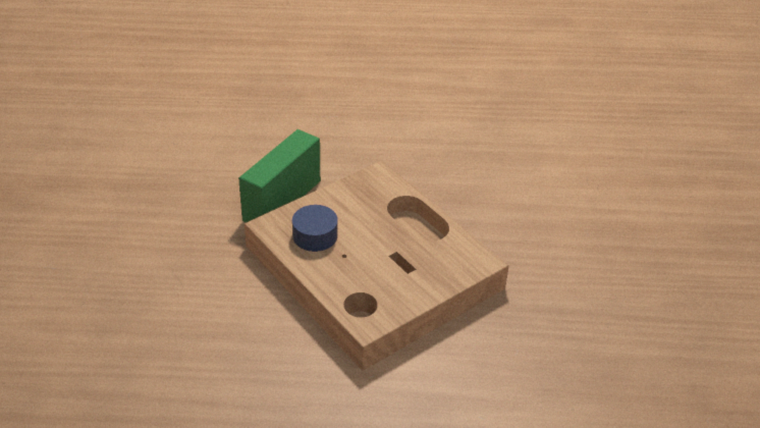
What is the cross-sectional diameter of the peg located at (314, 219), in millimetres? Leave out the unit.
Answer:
35
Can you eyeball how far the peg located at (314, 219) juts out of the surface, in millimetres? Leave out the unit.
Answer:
17
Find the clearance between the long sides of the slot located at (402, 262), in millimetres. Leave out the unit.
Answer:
9
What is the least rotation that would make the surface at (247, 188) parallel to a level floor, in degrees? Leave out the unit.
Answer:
89
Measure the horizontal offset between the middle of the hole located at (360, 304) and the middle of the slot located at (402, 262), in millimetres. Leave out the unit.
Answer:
54
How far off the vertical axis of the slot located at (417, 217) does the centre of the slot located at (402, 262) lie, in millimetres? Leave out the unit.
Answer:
53
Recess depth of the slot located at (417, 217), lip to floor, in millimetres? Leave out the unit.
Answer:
17
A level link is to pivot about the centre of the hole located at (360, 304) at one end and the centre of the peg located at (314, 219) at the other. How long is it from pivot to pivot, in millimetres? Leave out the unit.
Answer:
81
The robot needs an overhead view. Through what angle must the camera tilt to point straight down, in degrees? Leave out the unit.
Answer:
48
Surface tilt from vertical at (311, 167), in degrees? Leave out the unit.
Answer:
0
